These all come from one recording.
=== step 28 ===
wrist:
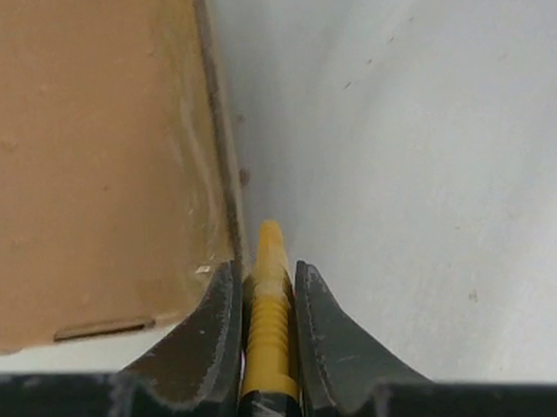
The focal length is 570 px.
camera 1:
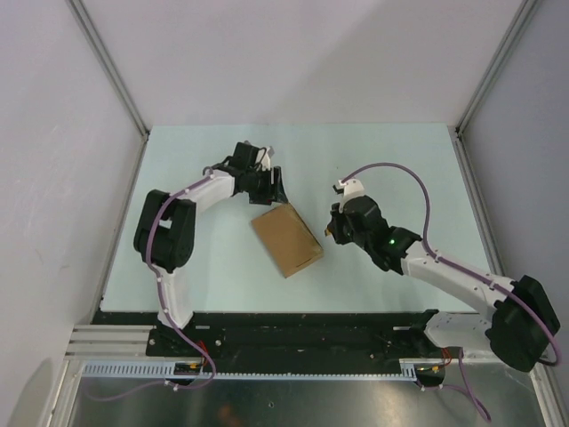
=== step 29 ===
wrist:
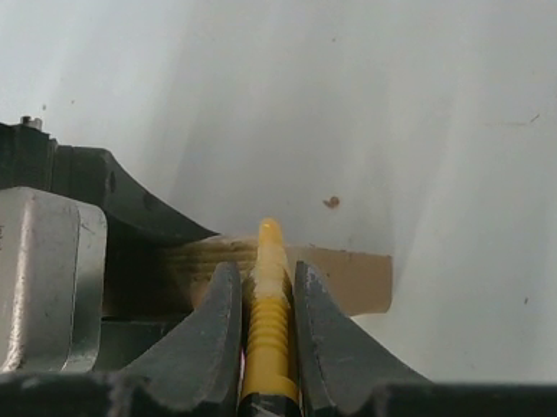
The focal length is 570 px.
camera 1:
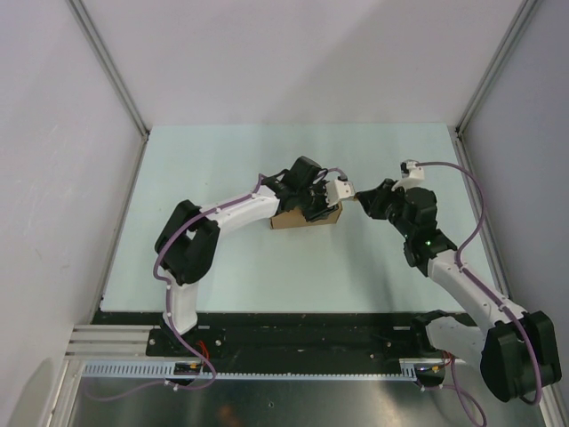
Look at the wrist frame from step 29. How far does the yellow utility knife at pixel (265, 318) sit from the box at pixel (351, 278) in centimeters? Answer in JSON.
{"value_cm": 17.1}

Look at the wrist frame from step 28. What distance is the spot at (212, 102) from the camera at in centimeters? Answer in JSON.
{"value_cm": 26.0}

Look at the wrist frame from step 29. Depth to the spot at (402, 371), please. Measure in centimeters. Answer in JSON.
{"value_cm": 8.1}

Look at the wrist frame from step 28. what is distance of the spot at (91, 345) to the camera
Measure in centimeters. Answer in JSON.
{"value_cm": 28.6}

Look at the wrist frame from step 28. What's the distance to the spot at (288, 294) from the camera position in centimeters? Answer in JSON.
{"value_cm": 13.2}

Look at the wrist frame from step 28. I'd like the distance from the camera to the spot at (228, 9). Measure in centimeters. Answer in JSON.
{"value_cm": 29.6}

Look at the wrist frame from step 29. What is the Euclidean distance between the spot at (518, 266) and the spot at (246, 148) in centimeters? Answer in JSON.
{"value_cm": 21.3}

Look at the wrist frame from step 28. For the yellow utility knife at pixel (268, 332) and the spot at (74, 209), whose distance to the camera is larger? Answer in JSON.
{"value": "spot at (74, 209)"}

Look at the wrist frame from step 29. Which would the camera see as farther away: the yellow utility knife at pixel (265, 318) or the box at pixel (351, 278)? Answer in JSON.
{"value": "box"}

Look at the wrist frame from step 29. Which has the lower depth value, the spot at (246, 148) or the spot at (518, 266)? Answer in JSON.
{"value": "spot at (518, 266)"}

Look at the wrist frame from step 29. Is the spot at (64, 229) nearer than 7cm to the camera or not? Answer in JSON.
{"value": false}

